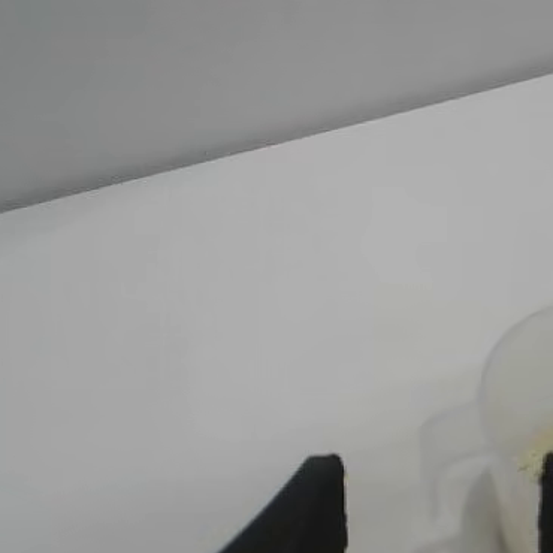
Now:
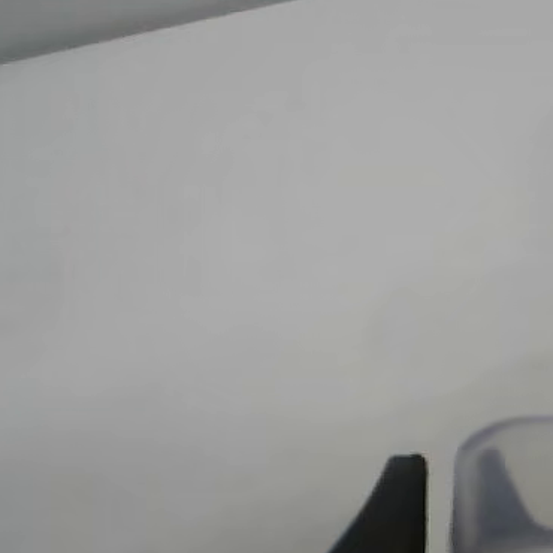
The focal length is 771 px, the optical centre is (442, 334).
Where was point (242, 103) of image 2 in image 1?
[309, 209]
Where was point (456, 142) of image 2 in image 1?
[465, 243]
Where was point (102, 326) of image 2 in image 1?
[208, 383]
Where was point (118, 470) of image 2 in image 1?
[220, 483]
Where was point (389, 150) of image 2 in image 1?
[415, 249]
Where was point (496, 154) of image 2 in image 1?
[495, 254]
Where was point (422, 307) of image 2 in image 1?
[428, 374]
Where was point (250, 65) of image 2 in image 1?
[316, 175]
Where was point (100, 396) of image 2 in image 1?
[208, 433]
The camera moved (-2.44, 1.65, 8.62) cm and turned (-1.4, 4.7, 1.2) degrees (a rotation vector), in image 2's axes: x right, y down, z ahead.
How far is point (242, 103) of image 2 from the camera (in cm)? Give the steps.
Match in image 1: (309, 209)
Lens distortion: small
Without the rotation = (309, 209) rotated by (1.4, -4.7, -1.2) degrees = (239, 191)
Disparity in y = 191 - 103 = 88 px
Pixels from centre = 191 - 334 = -143 px
Depth = (focal length * move down - pixels from centre * move ahead) / disparity = (771 * 1.65 - (-143) * 8.62) / 88 = (1272.15 - (-1232.66)) / 88 = 2504.81 / 88 = 28.5 cm
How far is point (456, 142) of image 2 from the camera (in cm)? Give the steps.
Match in image 1: (465, 243)
Lens distortion: small
Without the rotation = (465, 243) rotated by (1.4, -4.7, -1.2) degrees = (400, 224)
Disparity in y = 224 - 142 = 82 px
Pixels from centre = 224 - 334 = -110 px
Depth = (focal length * move down - pixels from centre * move ahead) / disparity = (771 * 1.65 - (-110) * 8.62) / 82 = (1272.15 - (-948.2)) / 82 = 2220.35 / 82 = 27.1 cm
